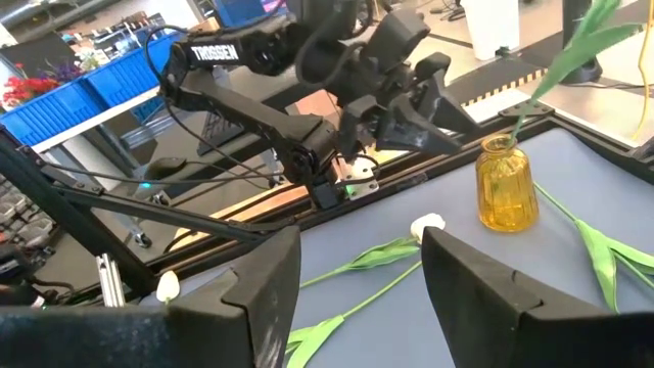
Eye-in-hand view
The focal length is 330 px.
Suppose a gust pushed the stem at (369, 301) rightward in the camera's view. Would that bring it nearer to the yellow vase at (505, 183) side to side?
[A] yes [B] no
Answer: A
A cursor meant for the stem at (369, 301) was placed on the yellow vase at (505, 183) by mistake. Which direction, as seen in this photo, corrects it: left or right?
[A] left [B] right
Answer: A
